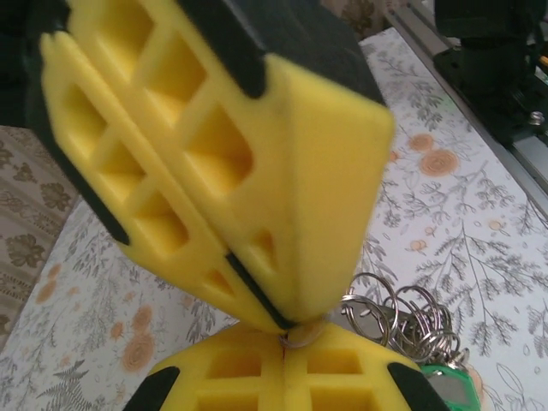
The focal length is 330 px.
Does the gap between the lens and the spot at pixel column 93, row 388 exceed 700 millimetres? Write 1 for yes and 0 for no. 0
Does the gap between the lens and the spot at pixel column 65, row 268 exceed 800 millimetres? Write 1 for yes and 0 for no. 0
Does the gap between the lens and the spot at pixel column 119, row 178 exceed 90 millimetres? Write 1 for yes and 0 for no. 0
